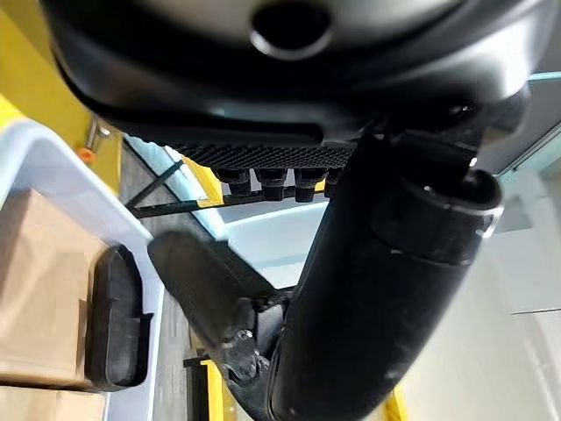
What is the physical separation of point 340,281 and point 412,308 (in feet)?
0.063

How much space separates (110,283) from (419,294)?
650 millimetres

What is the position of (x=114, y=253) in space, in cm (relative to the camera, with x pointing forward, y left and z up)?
(58.5, 39.1, -7.2)

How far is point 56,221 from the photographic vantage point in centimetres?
49.5

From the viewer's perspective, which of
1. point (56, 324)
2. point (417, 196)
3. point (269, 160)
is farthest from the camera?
point (56, 324)

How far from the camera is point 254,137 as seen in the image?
62 millimetres

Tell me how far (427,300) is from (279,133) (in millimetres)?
54

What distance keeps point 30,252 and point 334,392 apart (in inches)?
22.28

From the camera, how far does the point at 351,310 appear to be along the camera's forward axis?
71 mm

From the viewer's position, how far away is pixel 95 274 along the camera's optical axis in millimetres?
555

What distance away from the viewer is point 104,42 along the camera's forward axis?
4.6 cm

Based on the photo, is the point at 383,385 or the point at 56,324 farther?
the point at 56,324

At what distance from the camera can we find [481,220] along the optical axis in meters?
0.057

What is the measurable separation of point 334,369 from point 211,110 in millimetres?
81

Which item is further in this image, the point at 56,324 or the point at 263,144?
the point at 56,324

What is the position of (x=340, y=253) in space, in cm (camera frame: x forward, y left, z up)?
(6.7, -1.2, -0.8)

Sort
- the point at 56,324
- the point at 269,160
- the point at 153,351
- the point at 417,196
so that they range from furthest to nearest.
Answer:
the point at 153,351
the point at 56,324
the point at 269,160
the point at 417,196

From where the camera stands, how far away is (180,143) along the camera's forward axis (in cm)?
6.9

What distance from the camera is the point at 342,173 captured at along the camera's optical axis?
68 millimetres

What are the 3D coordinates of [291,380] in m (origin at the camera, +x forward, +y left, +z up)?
(0.093, 0.000, -0.056)

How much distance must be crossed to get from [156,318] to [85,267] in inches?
7.60

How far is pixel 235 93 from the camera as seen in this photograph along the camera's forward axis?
2.03 inches
